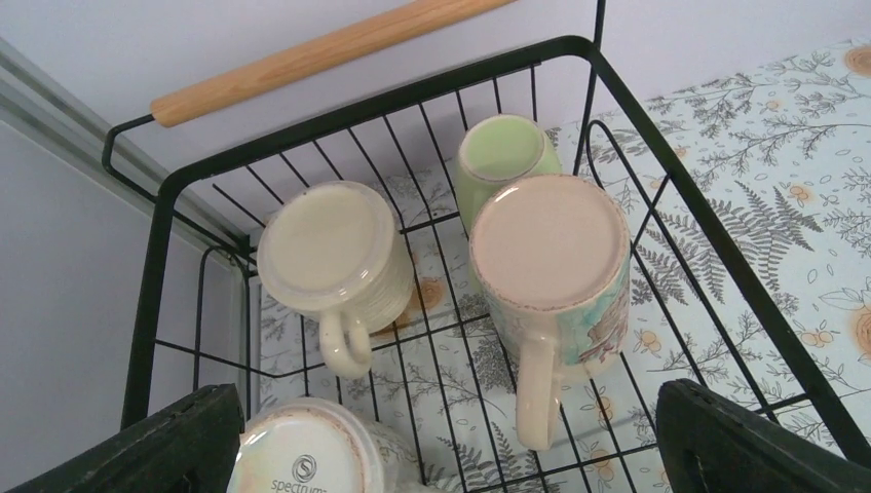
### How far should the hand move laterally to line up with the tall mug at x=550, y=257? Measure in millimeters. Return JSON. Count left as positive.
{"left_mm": -49}

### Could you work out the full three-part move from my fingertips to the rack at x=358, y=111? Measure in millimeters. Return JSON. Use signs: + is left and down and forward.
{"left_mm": 58, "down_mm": -27, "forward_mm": 236}

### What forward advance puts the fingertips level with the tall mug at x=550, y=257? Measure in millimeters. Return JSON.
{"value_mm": 115}

